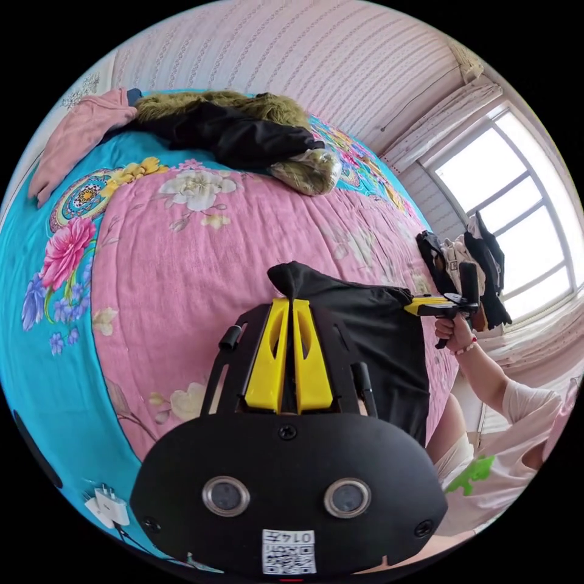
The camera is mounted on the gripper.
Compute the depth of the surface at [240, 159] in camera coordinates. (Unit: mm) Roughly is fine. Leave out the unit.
281
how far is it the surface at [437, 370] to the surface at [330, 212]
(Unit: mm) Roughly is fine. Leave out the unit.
598
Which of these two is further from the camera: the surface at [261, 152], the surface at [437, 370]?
surface at [437, 370]
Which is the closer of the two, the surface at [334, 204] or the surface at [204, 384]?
surface at [204, 384]
